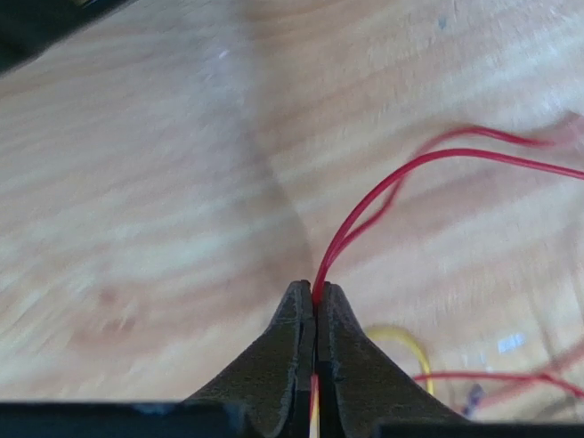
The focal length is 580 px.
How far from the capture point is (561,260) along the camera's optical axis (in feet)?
0.535

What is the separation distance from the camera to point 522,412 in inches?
7.52

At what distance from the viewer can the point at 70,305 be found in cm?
18.0

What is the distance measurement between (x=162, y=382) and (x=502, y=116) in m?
0.134

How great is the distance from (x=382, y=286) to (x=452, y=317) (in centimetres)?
2.5

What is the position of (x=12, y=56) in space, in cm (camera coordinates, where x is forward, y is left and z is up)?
(11.1, 5.2, 3.0)

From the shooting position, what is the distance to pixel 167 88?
147mm

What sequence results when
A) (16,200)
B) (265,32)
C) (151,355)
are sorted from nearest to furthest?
1. (265,32)
2. (16,200)
3. (151,355)

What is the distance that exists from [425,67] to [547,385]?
0.114 metres

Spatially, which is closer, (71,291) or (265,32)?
(265,32)

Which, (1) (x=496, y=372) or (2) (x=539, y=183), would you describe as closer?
(2) (x=539, y=183)

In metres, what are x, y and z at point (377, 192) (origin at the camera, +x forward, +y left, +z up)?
(0.157, -0.024, 0.007)

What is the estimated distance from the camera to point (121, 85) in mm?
147

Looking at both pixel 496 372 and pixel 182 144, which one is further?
pixel 496 372

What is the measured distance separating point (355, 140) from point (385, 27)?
2.9cm

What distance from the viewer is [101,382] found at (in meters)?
0.194

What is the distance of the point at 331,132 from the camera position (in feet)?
0.491

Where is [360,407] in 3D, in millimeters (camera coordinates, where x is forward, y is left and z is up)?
(72, -9, -24)

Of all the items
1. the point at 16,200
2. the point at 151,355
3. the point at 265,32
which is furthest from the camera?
the point at 151,355

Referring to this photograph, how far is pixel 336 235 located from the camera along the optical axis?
0.163m

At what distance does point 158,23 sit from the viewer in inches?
5.50

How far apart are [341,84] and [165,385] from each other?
115 mm

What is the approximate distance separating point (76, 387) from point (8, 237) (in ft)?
0.192
